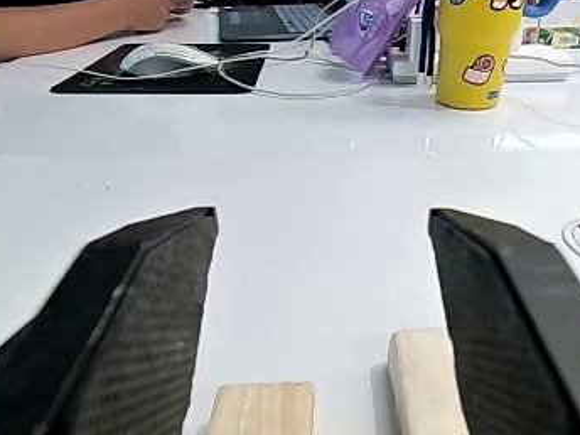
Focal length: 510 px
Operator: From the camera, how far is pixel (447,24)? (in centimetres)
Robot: About 49.6 centimetres.
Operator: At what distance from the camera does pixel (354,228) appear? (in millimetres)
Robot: About 323 millimetres.
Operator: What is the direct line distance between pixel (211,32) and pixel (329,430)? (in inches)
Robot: About 32.3 inches.
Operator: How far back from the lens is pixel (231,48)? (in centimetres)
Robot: About 78.4 centimetres.
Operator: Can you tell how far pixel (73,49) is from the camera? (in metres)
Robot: About 0.799 metres.
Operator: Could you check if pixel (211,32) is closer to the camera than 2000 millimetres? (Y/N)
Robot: Y.
